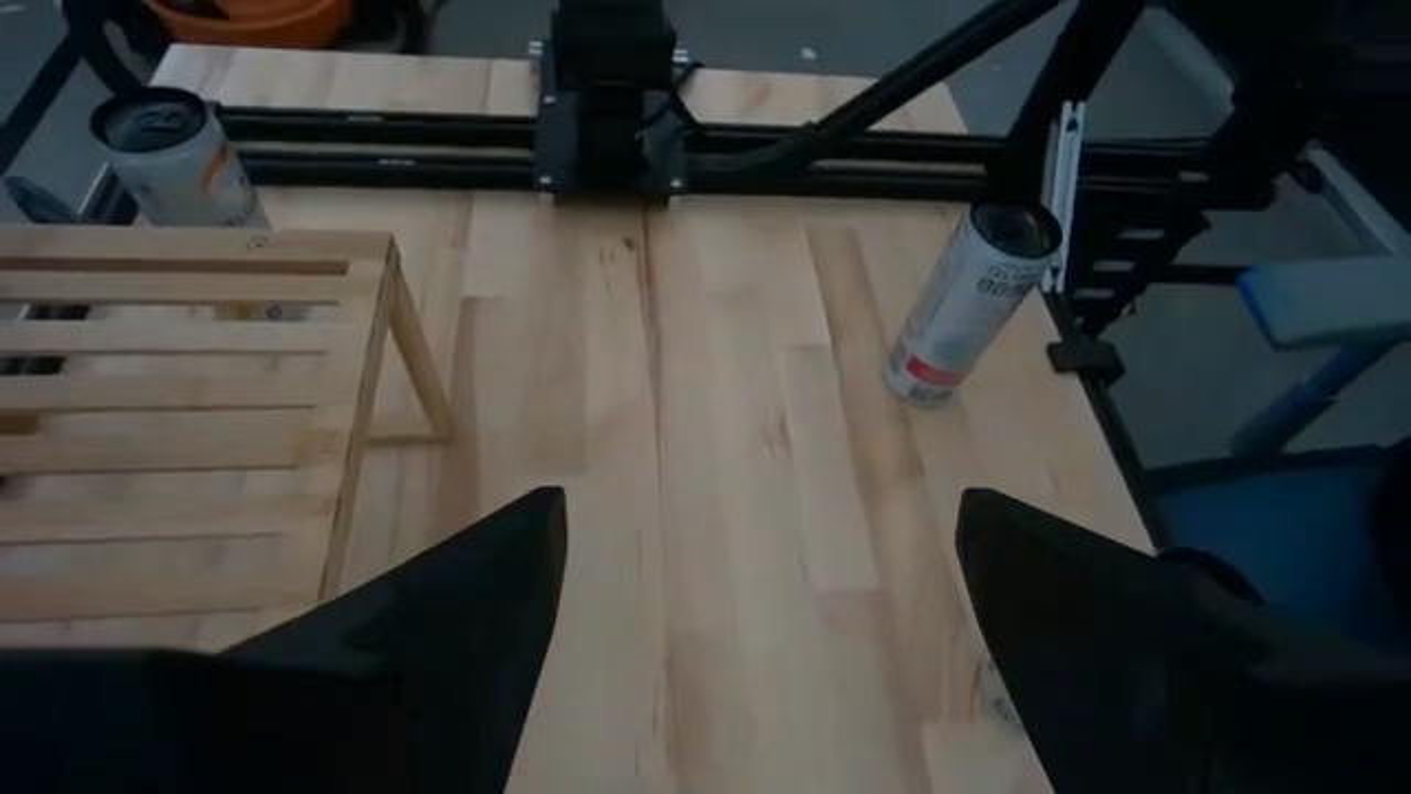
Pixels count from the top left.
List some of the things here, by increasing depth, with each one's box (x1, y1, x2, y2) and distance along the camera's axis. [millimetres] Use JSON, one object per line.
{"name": "wooden dish rack", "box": [0, 227, 456, 622], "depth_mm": 266}
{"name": "white aluminum can", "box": [90, 86, 304, 320], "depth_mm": 370}
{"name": "white aluminum can", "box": [884, 205, 1063, 406], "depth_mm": 397}

